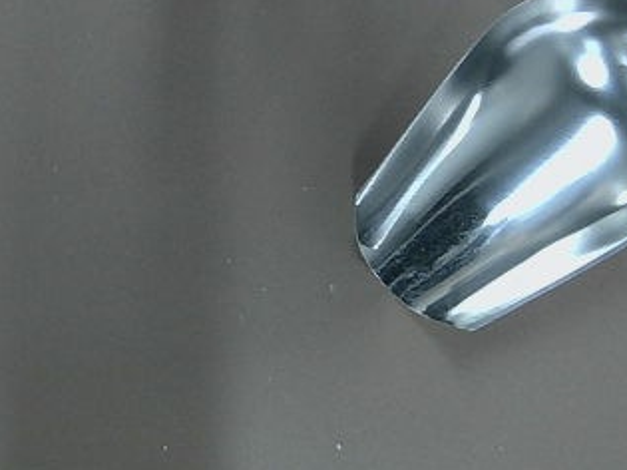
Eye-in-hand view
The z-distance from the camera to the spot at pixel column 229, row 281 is 38.1 centimeters.
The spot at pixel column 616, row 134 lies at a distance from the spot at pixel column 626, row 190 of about 2.2 centimeters.
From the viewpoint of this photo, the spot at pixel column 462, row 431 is 38.1 centimeters away.
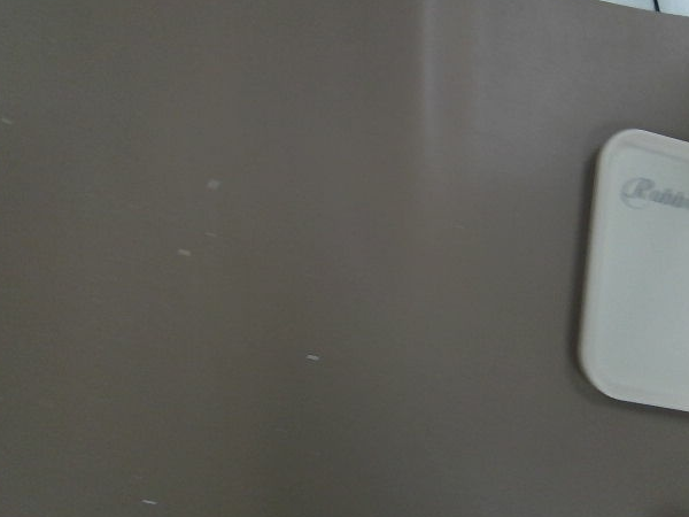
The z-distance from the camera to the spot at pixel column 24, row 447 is 35.0 centimeters.
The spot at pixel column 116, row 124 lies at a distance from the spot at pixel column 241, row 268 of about 13.3 centimeters.
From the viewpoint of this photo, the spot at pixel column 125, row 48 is 38.5 centimeters away.
